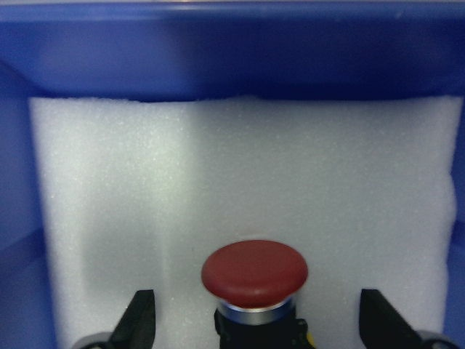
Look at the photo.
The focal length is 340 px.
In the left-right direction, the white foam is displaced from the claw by 0.046 metres left.
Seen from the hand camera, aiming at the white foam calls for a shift up.
